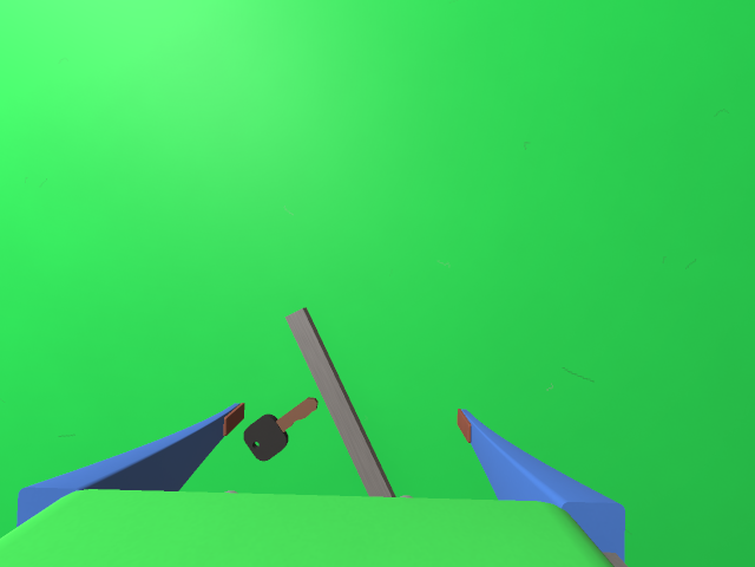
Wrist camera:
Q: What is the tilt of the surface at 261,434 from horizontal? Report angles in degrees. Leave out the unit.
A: 0
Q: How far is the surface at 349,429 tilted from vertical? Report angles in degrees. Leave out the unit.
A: 90
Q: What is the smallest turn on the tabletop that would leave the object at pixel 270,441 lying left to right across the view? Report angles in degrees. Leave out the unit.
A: 37
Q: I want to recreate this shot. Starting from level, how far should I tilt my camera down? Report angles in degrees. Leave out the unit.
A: 84
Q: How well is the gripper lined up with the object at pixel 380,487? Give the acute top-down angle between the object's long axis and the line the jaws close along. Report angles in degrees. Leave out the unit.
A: 62
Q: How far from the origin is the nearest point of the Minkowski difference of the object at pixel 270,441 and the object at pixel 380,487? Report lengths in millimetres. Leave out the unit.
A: 6
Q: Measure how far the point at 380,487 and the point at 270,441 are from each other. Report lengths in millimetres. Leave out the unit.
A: 65
